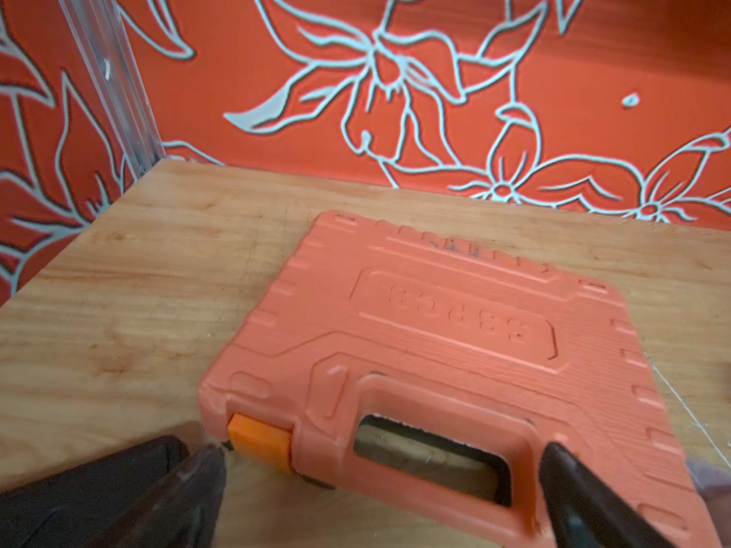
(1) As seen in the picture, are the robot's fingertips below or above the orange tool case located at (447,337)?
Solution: below
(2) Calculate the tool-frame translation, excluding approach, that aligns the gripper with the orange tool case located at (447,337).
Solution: right: 0.043 meters, then down: 0.038 meters
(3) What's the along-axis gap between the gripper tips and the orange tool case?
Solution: 0.107 meters
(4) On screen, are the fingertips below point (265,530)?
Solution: no
